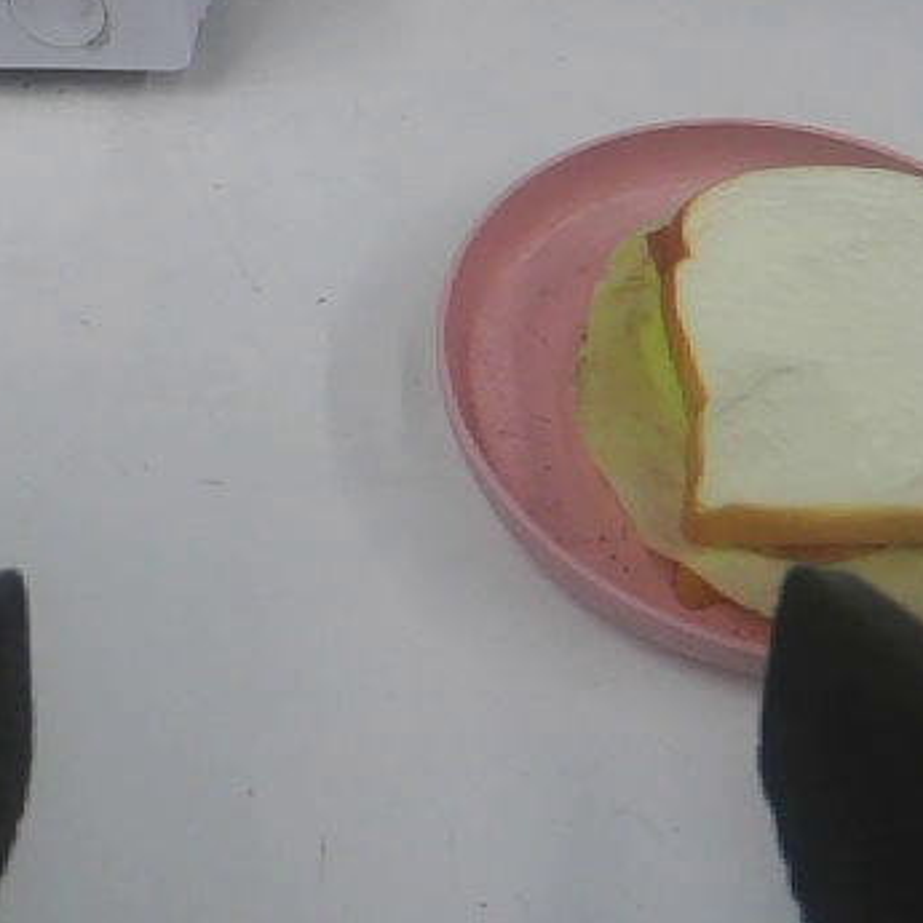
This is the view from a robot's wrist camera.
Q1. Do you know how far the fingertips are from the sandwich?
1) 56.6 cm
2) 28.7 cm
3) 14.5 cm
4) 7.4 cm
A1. 2)

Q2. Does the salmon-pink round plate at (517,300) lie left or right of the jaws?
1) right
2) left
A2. 1)

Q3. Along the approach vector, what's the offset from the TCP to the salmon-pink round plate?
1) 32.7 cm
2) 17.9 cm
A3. 1)

